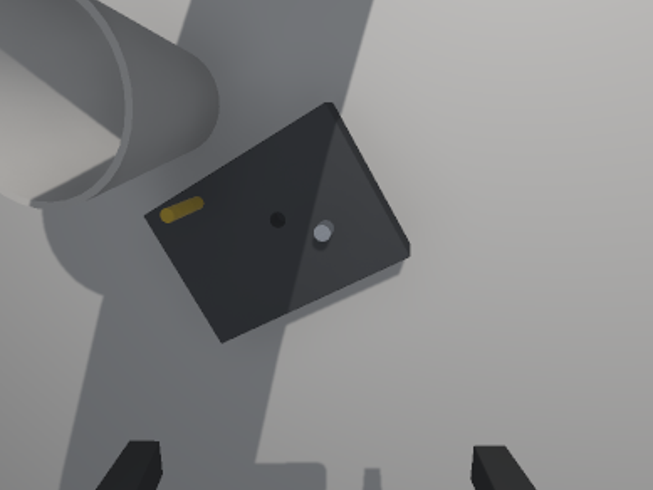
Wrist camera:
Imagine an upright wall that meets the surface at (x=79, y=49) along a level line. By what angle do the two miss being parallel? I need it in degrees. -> 7
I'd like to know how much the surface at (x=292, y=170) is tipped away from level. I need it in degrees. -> 0
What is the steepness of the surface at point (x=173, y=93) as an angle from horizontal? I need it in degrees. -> 83
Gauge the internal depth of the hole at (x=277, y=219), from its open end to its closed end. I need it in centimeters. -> 1.4
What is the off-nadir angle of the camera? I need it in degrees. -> 19
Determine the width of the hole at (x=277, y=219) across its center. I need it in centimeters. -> 0.9
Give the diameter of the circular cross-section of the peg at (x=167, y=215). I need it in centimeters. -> 0.7
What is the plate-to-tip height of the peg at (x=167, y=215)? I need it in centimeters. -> 3.2
